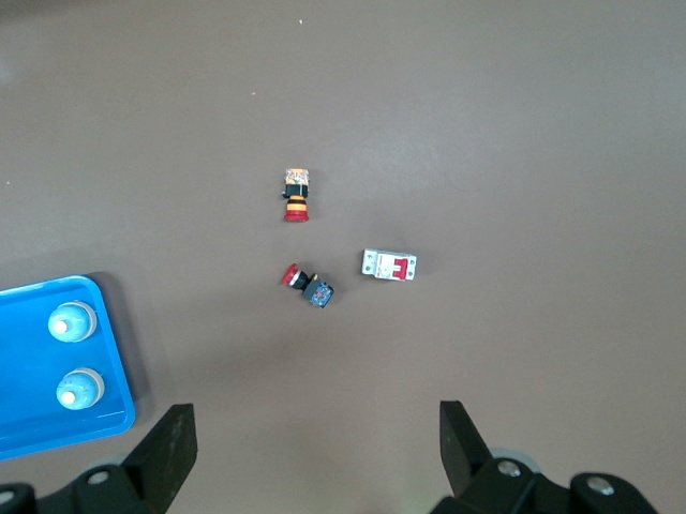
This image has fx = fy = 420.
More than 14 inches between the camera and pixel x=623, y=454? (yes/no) Yes.
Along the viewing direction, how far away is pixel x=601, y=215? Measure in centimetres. About 65.6 centimetres.
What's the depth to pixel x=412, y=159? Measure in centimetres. About 64.3 centimetres.
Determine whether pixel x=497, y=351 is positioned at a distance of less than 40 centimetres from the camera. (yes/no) No.
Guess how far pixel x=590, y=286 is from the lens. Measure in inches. About 26.3 inches.
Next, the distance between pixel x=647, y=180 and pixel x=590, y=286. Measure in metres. About 0.188 metres.
